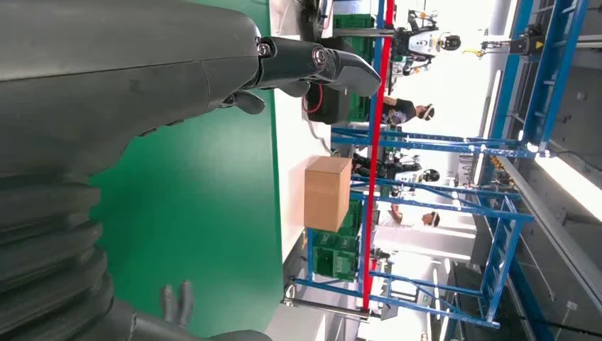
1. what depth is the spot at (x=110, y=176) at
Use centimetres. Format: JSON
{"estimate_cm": 31.3}
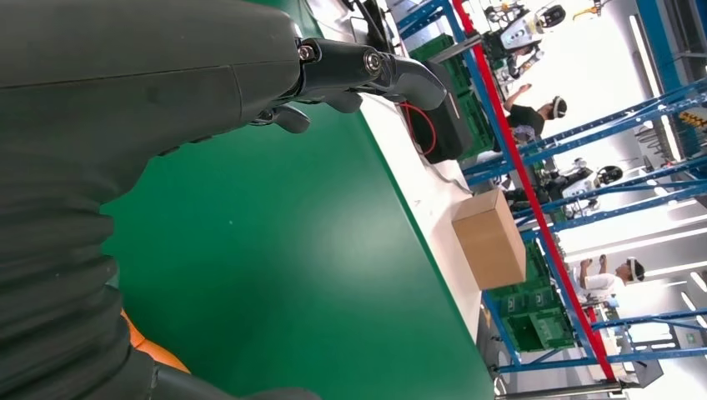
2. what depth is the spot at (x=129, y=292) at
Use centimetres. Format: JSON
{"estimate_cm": 23.8}
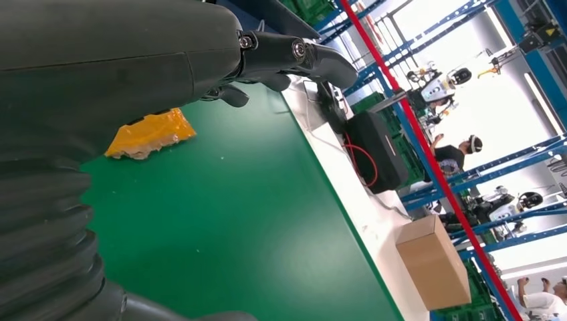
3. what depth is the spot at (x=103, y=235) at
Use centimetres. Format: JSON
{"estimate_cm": 22.7}
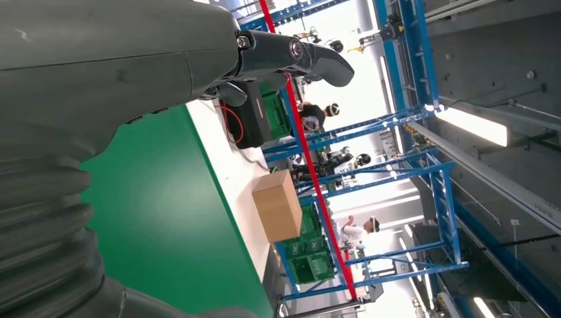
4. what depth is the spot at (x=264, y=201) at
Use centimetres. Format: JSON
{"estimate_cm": 97.5}
